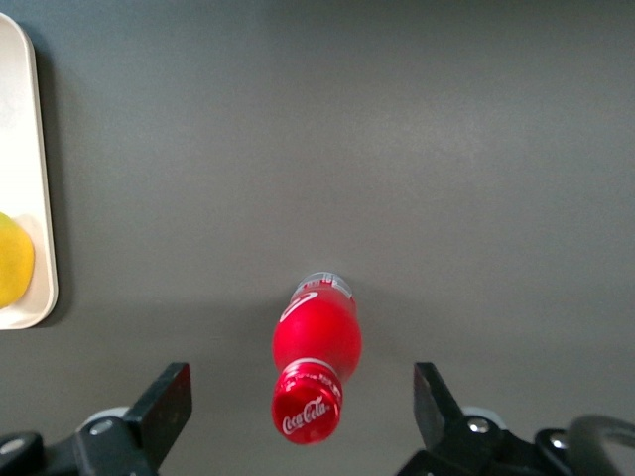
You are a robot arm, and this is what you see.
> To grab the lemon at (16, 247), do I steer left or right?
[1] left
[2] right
1
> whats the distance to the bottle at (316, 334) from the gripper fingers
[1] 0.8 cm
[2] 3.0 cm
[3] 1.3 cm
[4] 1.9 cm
2
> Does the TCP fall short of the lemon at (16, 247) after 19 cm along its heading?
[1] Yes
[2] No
2
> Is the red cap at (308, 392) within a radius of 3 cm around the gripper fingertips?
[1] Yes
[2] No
1
